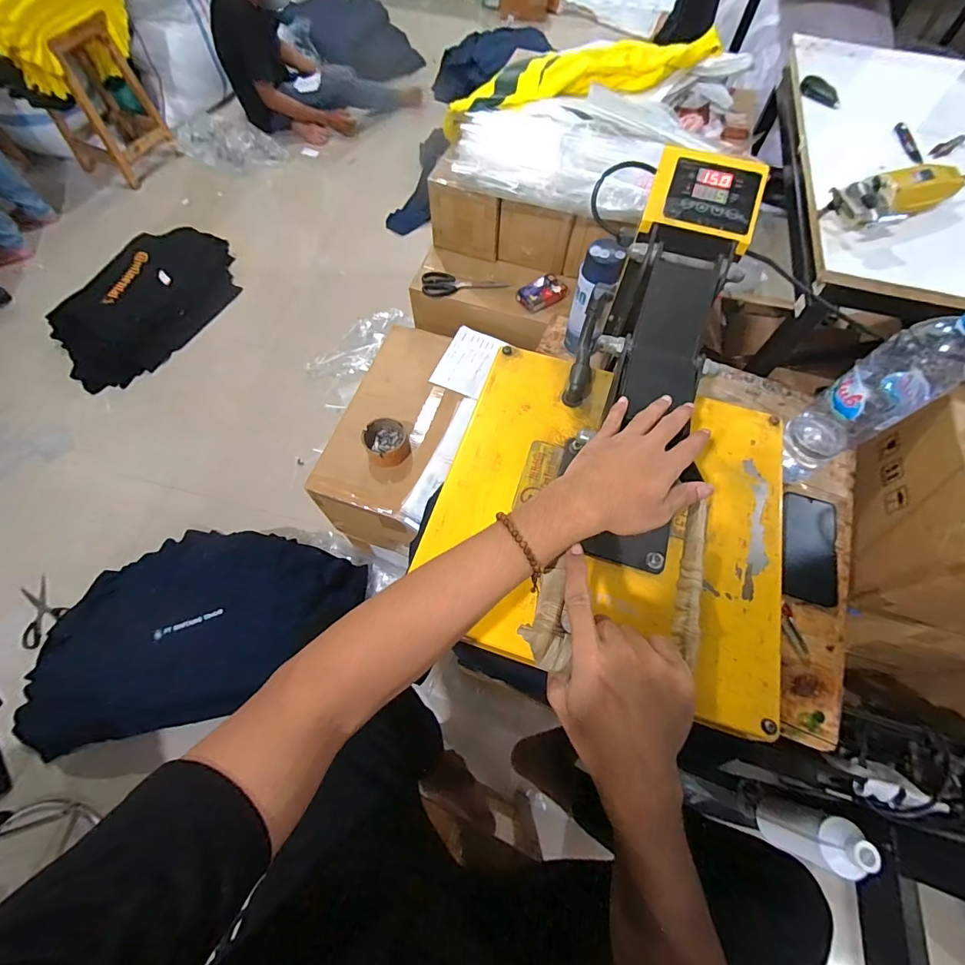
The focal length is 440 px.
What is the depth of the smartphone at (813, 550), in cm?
65.8
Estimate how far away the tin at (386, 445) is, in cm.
83.2
